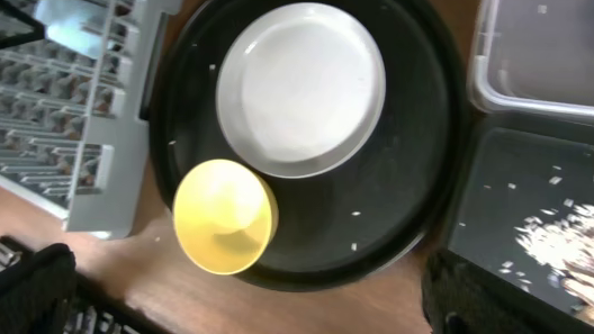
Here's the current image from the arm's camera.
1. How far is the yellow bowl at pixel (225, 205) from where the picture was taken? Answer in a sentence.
It's roughly 43.7 centimetres from the lens.
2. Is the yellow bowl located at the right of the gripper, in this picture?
no
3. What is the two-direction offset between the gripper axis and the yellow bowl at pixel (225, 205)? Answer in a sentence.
You'd move 2.7 centimetres left and 19.1 centimetres down.
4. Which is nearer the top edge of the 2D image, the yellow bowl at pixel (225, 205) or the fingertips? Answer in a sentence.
The yellow bowl at pixel (225, 205) is nearer the top of the 2D image than the fingertips.
